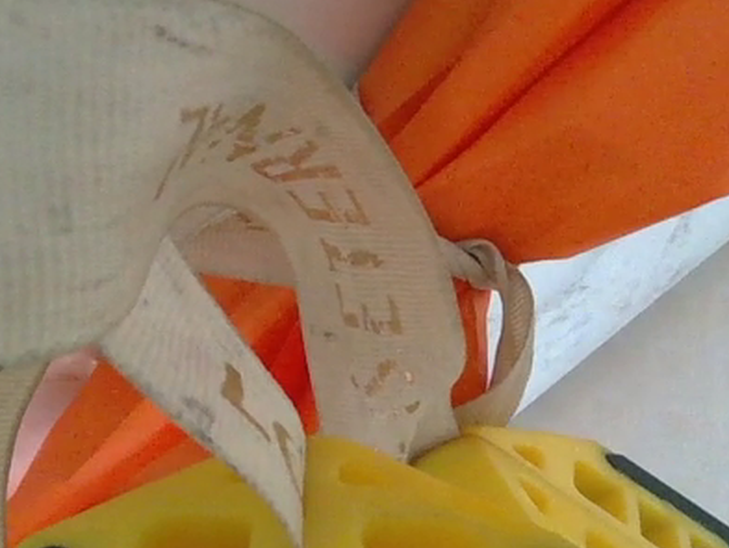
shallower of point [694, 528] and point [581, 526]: Point [581, 526]
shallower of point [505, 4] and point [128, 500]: Point [128, 500]
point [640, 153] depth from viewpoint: 12 centimeters
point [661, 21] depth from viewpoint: 11 centimeters
